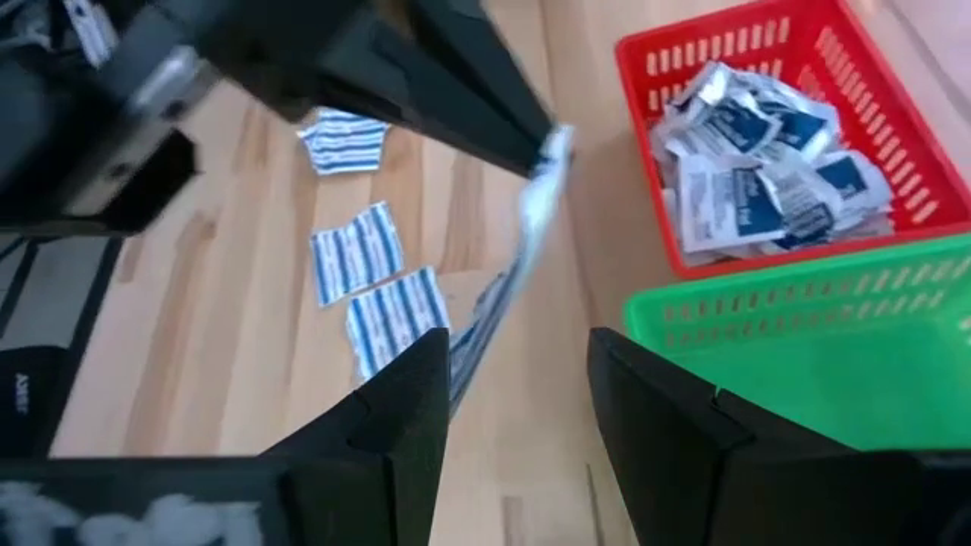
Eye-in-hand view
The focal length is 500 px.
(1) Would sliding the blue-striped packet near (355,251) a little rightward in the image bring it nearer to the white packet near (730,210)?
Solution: Yes
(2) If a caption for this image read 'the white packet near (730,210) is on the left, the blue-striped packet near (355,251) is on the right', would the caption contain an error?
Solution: Yes
